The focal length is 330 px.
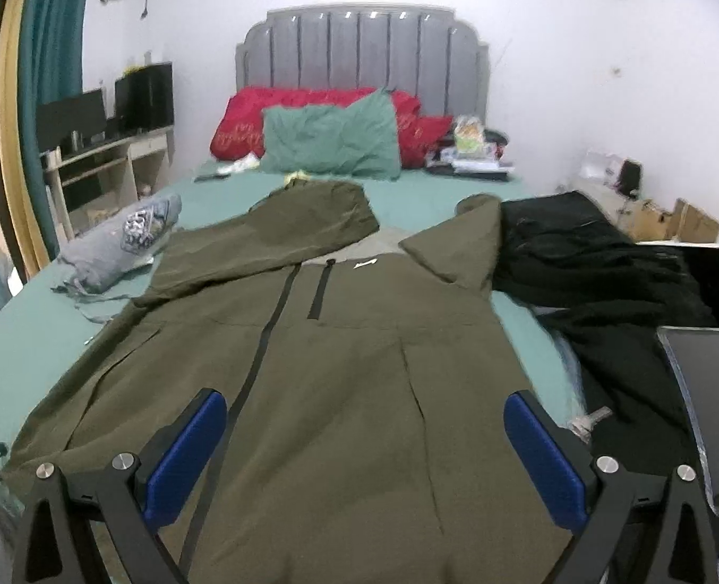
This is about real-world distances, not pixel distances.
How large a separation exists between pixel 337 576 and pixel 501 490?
0.405 ft

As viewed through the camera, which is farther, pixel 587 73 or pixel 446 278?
pixel 587 73

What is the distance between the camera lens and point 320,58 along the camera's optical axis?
1335mm

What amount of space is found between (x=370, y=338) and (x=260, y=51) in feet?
5.654

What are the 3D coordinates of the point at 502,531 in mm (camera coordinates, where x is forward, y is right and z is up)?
(153, 91, -153)

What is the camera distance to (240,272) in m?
0.447

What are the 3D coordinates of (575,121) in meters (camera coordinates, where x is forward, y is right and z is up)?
(1.350, 1.197, 0.968)

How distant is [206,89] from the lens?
145.3cm

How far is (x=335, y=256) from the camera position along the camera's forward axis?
1.648 ft

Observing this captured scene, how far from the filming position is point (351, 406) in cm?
26.7

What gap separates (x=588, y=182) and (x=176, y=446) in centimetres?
204.3

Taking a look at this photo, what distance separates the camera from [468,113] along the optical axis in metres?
1.396

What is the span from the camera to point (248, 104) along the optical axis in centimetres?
126.7

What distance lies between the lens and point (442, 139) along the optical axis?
42.51 inches

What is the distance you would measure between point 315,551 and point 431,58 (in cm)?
176.2

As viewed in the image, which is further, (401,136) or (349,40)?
(349,40)

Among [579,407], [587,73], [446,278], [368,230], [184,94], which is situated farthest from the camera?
[184,94]

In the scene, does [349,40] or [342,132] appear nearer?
[342,132]

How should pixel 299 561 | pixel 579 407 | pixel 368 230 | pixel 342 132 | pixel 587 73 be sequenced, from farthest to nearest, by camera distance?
pixel 587 73, pixel 342 132, pixel 368 230, pixel 579 407, pixel 299 561

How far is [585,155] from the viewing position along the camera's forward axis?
143.6 centimetres

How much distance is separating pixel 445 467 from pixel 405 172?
1069mm

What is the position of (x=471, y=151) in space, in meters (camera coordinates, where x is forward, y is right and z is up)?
(1.081, 0.411, 0.524)

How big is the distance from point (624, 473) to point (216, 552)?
22.8 cm
